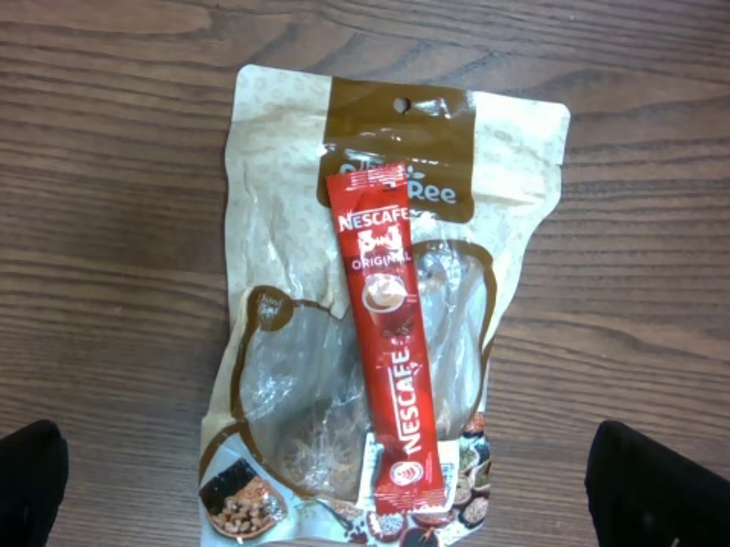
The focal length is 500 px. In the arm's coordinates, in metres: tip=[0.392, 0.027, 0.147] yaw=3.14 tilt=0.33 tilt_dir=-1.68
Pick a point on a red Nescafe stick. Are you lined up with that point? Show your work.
Red Nescafe stick: at (368, 192)
Spot straight below the gripper: (305, 310)
Offset right in the picture: about 0.026 m
Offset up in the picture: about 0.053 m
Picture right, in the arm's axes = (cos(yaw), sin(yaw)) = (cos(3.14), sin(3.14)) = (-1.000, 0.002)
Picture up, in the arm's axes = (-sin(yaw), cos(yaw)) = (-0.002, -1.000)
Move = offset right * picture right + offset up * picture up = 0.026 * (-1.000, 0.002) + 0.053 * (-0.002, -1.000) = (-0.026, -0.053) m
Target = tip + move = (0.392, 0.027) + (-0.026, -0.053) = (0.366, -0.026) m
Distance to move = sqrt((-0.026)^2 + (-0.053)^2) = 0.059 m
Lined up (within 0.02 m)? 0.059 >= 0.02, so no
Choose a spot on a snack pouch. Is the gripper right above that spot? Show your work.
Snack pouch: at (291, 470)
Spot straight below the gripper: (305, 310)
Offset right in the picture: about -0.006 m
Offset up in the picture: about -0.075 m
Picture right, in the arm's axes = (cos(yaw), sin(yaw)) = (cos(3.14), sin(3.14)) = (-1.000, 0.002)
Picture up, in the arm's axes = (-sin(yaw), cos(yaw)) = (-0.002, -1.000)
Move = offset right * picture right + offset up * picture up = -0.006 * (-1.000, 0.002) + (-0.075) * (-0.002, -1.000) = (0.006, 0.075) m
Target = tip + move = (0.392, 0.027) + (0.006, 0.075) = (0.398, 0.102) m
Distance to move = sqrt(0.006^2 + 0.075^2) = 0.075 m
Lined up (within 0.02 m)? 0.075 >= 0.02, so no
